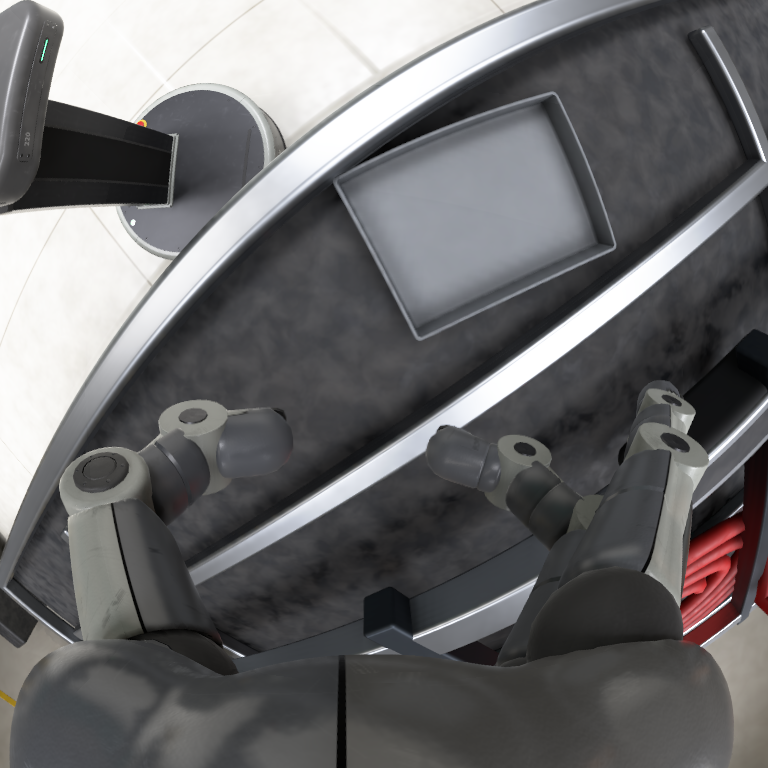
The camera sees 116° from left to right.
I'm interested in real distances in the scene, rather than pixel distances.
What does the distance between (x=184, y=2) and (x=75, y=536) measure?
1904 mm

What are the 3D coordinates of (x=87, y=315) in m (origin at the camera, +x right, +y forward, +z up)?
(-1.358, 1.353, 0.314)

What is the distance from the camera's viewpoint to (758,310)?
49.1 cm

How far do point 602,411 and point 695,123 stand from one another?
52.7 centimetres

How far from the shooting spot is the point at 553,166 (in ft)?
1.336

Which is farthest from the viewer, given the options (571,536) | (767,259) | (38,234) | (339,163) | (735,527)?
(38,234)

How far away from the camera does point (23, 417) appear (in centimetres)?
155.5

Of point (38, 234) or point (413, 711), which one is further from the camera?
point (38, 234)

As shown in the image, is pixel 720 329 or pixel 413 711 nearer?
pixel 413 711

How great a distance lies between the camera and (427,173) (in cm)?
41.4

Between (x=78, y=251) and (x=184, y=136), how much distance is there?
2.727 feet

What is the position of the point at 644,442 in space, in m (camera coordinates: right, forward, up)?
(0.066, 0.080, -0.015)

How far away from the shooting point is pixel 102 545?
0.063m

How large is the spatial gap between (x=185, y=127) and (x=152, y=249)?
0.412m

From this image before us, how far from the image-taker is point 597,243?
0.447m

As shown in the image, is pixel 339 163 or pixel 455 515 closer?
pixel 339 163

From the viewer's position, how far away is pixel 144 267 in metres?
1.293

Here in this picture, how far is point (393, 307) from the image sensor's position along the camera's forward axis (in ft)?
1.598

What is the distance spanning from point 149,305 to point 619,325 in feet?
2.164

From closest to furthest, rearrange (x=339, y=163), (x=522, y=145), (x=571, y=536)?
(x=571, y=536)
(x=339, y=163)
(x=522, y=145)

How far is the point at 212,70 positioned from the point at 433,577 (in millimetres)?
1776

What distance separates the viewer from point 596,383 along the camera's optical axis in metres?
0.542

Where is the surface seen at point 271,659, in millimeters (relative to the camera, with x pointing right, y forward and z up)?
(-227, 603, -555)
